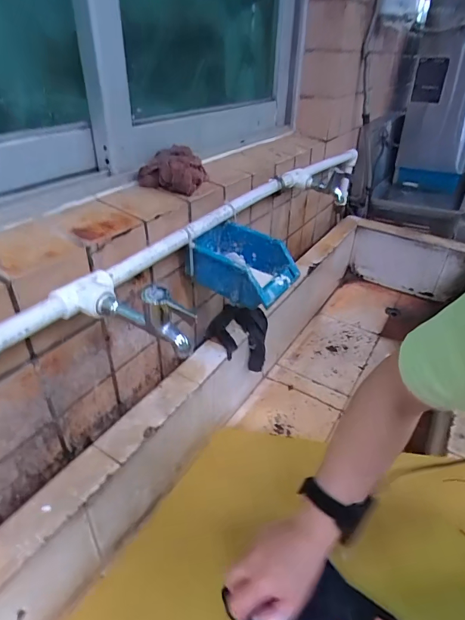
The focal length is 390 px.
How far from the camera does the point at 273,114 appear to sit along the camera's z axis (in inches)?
39.45

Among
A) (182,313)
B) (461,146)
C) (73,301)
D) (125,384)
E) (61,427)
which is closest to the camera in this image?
(182,313)

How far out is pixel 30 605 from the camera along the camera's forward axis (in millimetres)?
471

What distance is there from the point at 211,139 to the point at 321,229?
0.539 metres

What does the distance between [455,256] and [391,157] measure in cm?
54.3

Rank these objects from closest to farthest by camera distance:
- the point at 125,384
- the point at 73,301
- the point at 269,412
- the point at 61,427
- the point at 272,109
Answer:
the point at 73,301
the point at 61,427
the point at 125,384
the point at 269,412
the point at 272,109

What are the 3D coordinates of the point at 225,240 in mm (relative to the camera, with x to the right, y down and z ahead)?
(-14, -131, 733)

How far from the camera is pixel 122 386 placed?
2.085 ft

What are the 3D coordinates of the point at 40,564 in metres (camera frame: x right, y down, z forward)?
(-0.228, 0.301, 0.461)

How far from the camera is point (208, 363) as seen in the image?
72.3 cm

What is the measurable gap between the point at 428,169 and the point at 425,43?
47.0 centimetres

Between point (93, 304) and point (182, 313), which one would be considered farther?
point (93, 304)

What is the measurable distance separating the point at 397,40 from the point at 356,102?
0.358 m

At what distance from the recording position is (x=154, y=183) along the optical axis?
66.0 cm

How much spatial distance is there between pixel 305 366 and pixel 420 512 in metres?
0.517

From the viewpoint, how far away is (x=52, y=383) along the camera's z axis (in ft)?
1.617

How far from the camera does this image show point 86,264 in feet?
1.595

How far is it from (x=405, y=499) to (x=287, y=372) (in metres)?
0.477

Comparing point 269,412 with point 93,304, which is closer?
point 93,304

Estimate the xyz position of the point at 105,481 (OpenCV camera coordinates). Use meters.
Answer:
(-0.169, 0.228, 0.517)

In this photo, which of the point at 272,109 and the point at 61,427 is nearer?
the point at 61,427

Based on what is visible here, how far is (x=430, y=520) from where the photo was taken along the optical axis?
49.4cm

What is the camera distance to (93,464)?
54.1cm
